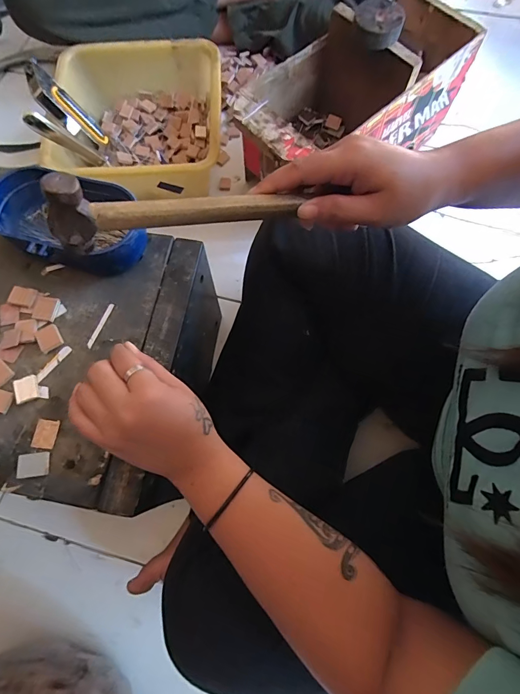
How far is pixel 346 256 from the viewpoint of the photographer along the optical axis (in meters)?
0.391

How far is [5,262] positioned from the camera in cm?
37.9

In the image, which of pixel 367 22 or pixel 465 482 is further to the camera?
pixel 367 22

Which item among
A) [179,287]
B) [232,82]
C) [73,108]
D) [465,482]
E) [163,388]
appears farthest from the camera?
[232,82]

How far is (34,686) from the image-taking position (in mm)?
337

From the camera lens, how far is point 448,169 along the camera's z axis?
0.837 feet

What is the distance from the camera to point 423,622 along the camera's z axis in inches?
9.58

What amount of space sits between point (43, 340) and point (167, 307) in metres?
0.124

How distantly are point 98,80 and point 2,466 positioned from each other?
0.664 m

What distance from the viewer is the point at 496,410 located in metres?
0.223

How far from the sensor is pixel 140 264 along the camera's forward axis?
38.2 cm

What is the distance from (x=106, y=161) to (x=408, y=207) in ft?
1.735

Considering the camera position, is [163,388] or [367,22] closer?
[163,388]

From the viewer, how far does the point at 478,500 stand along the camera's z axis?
8.27 inches

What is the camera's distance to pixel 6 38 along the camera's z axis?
770mm

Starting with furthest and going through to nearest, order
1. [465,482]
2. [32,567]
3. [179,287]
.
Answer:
[32,567]
[179,287]
[465,482]

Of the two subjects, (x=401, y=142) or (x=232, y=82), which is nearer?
(x=401, y=142)

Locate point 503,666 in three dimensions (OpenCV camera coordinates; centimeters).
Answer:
(12.1, 15.9, 17.8)

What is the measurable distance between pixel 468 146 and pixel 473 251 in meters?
0.394

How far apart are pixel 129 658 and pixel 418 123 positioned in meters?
0.870

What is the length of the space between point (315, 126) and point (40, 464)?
62.7 cm

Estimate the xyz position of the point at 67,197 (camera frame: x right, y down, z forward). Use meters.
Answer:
(-0.105, -0.082, 0.195)

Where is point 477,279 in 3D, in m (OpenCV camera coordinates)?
(0.245, -0.076, 0.402)
